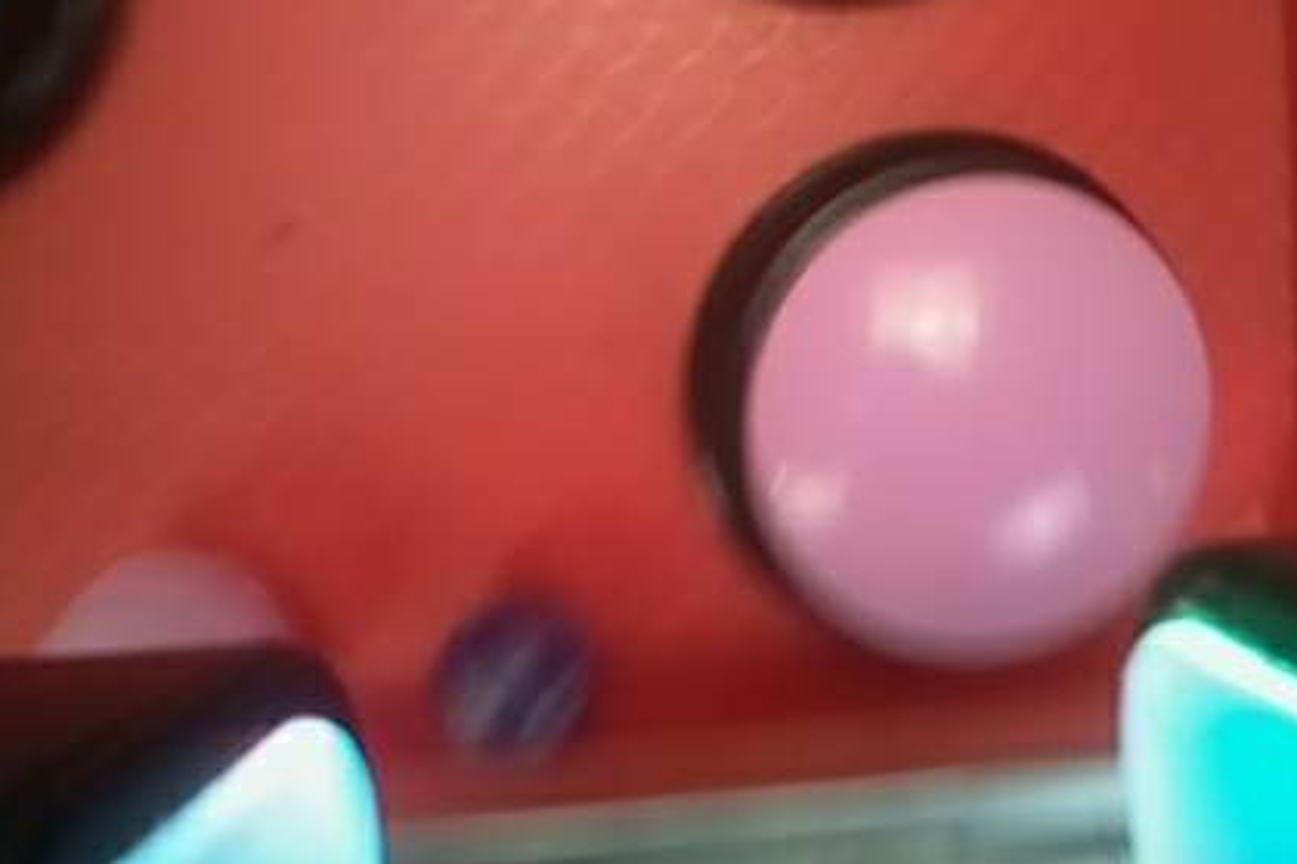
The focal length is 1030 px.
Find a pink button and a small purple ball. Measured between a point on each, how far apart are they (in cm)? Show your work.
Pink button: pixel (979, 376), depth: about 14.4 cm
Small purple ball: pixel (518, 654), depth: about 16.4 cm
Gap across the image: about 8.4 cm
Depth gap = 16.4 - 14.4 = 2.0 cm
Distance = sqrt(gap across the image^2 + depth gap^2) = sqrt(8.4^2 + 2.0^2) = 8.6 cm
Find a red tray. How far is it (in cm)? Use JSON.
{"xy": [332, 308], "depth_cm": 17.2}
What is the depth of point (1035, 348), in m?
0.145
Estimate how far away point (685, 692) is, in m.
0.175
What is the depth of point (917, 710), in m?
0.171
